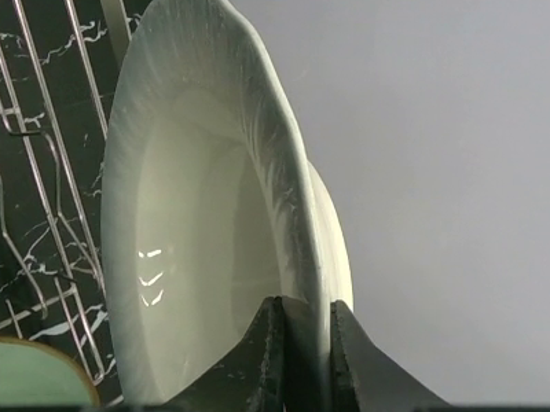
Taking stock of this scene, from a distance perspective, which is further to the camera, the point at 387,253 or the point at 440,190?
the point at 387,253

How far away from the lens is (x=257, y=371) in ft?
0.295

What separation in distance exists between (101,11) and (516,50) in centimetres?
27.0

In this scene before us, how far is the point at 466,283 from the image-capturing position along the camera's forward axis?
1.198ft

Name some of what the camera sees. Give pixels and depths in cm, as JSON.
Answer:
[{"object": "white plate", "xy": [213, 219], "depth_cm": 22.3}]

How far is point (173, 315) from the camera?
0.250 meters

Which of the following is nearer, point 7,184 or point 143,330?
point 143,330

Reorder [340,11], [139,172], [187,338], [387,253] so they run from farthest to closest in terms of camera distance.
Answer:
[387,253]
[340,11]
[187,338]
[139,172]

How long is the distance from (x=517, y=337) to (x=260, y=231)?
248 mm

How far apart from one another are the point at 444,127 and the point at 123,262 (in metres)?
0.208

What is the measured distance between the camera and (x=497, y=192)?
0.328 meters

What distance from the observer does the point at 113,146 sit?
0.750ft

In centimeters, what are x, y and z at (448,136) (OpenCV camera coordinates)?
(10.9, -4.3, 33.3)

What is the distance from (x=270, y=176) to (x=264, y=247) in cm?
7.6

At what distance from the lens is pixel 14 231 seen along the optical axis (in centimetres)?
33.2

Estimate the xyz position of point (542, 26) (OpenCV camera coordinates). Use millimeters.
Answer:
(142, -95, 280)

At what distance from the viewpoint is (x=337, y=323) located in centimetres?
11.5

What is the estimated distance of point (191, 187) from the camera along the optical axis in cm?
22.3
